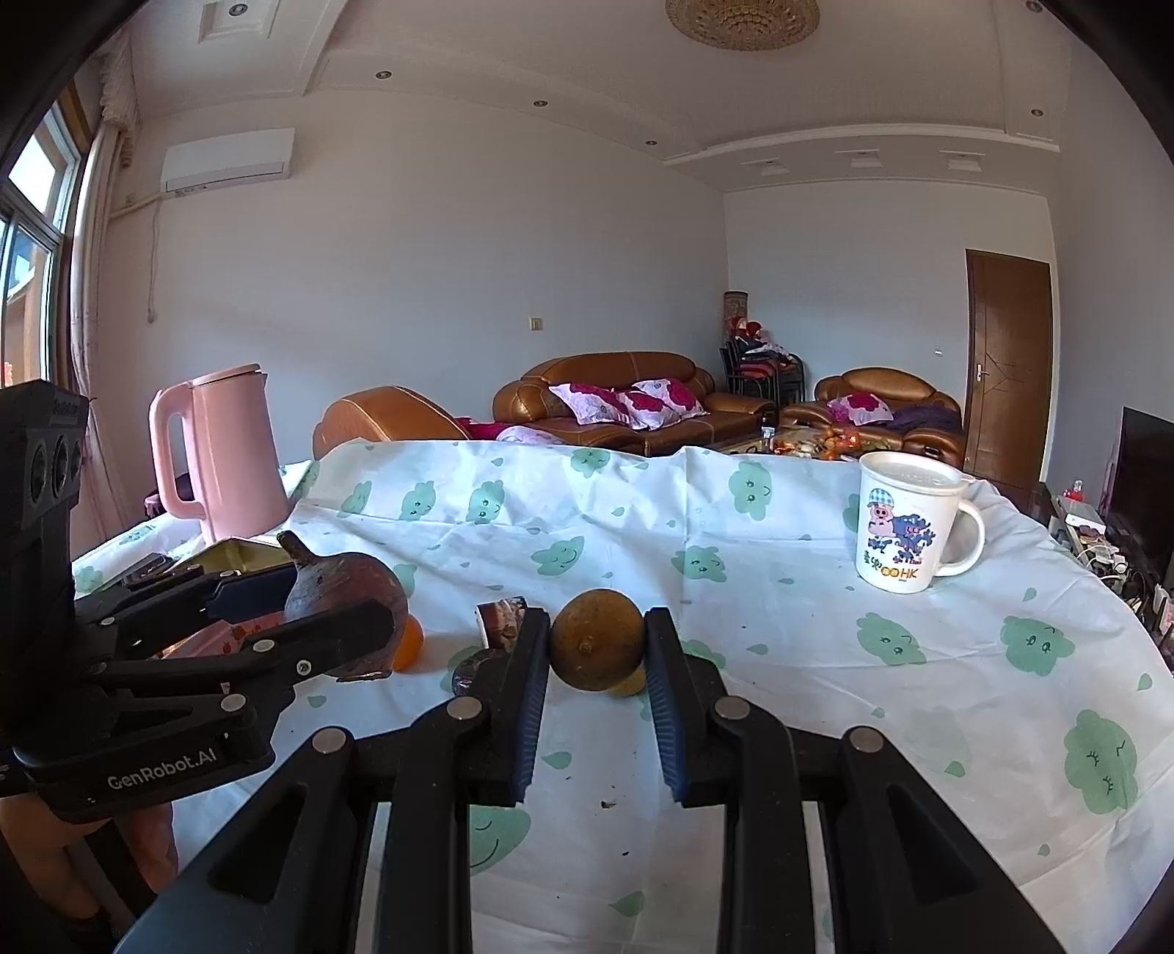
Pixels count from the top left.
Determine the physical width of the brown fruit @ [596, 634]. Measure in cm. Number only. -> 2.4
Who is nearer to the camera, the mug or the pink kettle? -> mug
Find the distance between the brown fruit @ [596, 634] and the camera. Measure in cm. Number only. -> 10.7
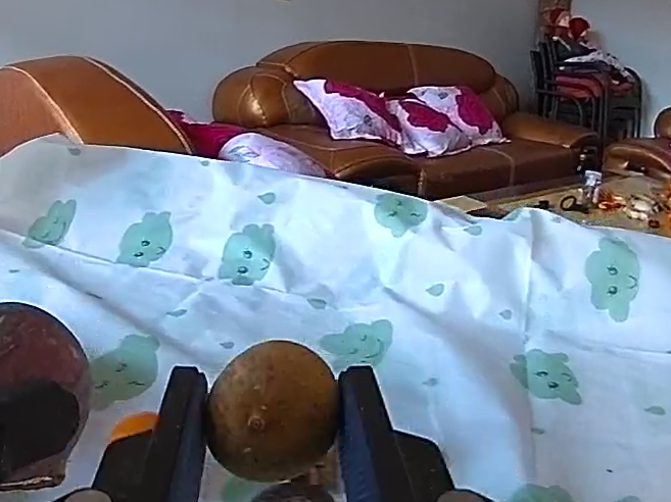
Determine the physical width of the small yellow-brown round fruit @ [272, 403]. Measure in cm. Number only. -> 2.4
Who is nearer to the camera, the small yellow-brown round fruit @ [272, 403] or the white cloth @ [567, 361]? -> small yellow-brown round fruit
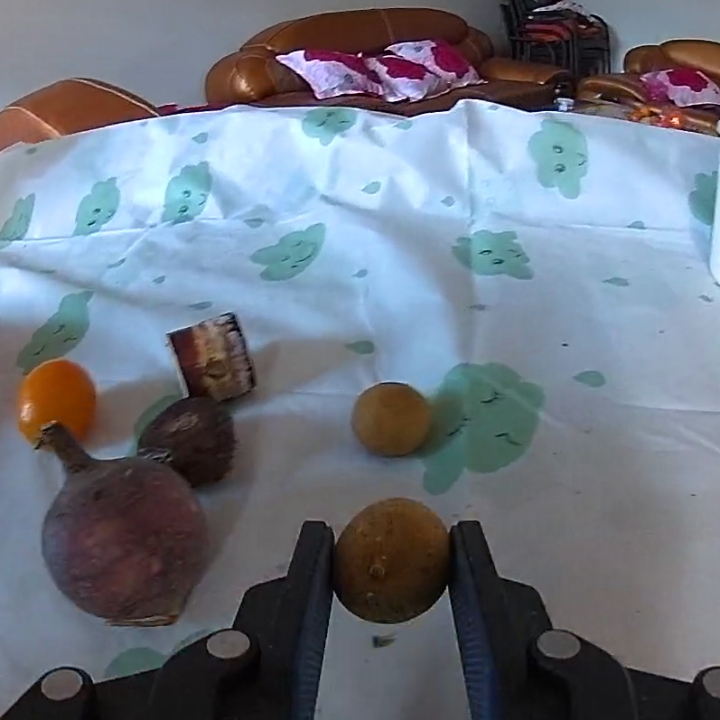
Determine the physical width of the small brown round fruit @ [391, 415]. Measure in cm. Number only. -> 2.7
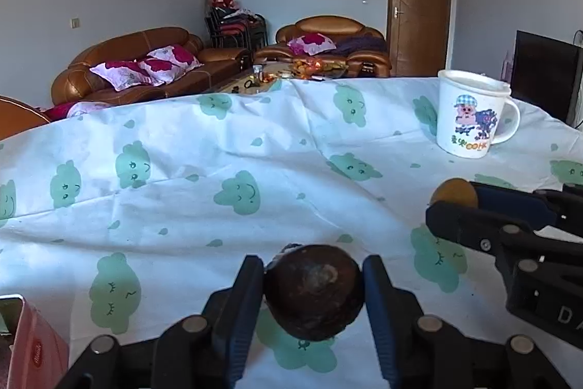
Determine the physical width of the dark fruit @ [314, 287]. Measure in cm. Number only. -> 3.7
